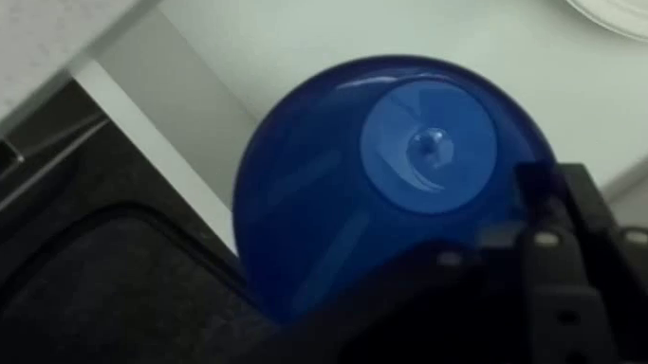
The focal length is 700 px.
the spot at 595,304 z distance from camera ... 9.8 centimeters
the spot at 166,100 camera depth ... 32.8 centimeters
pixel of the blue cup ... 414,158
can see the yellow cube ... 0
